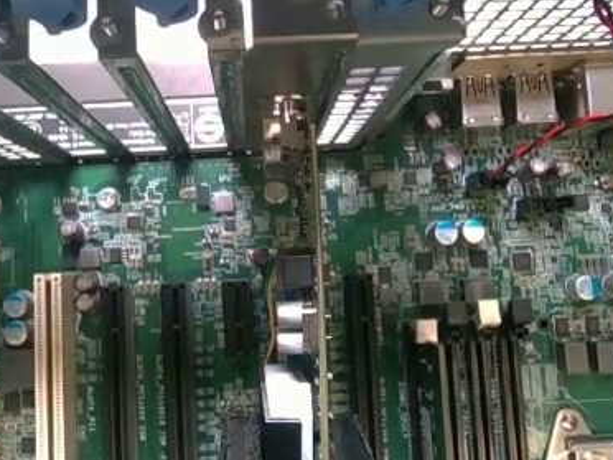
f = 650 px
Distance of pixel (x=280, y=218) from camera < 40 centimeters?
Yes.
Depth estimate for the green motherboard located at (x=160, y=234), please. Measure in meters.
0.221 meters.
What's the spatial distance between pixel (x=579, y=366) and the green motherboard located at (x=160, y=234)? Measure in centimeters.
14.6 centimeters.
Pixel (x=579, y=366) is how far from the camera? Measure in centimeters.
22.6 centimeters.
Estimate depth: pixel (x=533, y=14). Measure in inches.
6.6 inches.
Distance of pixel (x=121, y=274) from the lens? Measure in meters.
0.219 meters.
